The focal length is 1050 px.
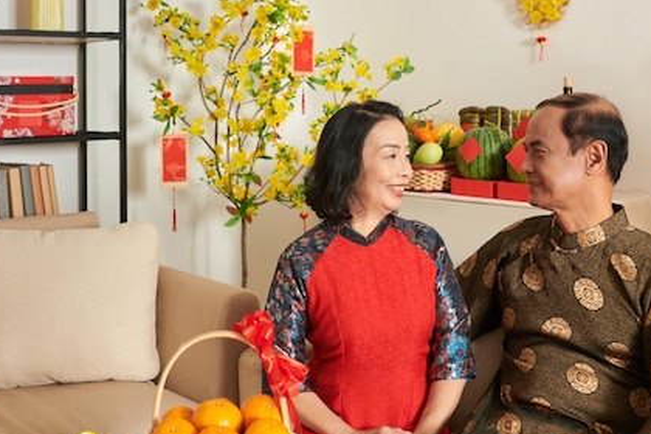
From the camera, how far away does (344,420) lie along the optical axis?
2268mm

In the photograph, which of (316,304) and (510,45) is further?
(510,45)

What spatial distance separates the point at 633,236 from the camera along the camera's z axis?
2168 millimetres

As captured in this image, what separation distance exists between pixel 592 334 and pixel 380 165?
0.56 metres

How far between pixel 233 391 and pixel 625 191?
150cm

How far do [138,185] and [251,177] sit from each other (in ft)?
2.08

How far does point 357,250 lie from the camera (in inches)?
90.9

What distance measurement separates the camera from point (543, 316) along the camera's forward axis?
2.22 metres

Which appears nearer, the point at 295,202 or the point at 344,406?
the point at 344,406

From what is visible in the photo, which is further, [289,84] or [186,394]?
[289,84]

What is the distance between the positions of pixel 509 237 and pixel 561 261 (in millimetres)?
196

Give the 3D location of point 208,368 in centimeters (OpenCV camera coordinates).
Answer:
(-31, 41, 280)

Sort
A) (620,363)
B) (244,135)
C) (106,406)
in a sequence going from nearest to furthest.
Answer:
(620,363) → (106,406) → (244,135)

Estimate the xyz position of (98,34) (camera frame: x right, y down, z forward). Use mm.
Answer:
(-754, -605, 3481)

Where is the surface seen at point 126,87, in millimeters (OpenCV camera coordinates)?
(-721, -468, 3791)

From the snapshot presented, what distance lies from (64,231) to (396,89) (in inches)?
69.6

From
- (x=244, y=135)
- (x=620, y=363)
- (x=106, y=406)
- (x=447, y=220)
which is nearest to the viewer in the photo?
(x=620, y=363)

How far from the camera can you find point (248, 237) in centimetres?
464

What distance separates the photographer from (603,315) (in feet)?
7.01

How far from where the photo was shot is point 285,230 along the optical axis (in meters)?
4.55

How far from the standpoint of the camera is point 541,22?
3694 mm

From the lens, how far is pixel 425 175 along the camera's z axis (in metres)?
3.58

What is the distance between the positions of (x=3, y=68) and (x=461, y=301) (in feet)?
6.69
